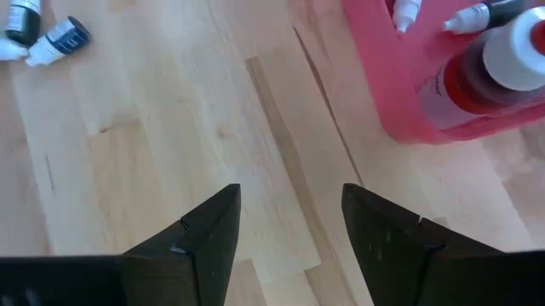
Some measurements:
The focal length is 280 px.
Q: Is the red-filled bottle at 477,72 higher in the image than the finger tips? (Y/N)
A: Y
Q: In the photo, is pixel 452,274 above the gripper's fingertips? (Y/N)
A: N
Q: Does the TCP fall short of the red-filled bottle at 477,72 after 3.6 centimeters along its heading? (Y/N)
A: N
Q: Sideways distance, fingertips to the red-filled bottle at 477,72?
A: right: 7.5 centimeters
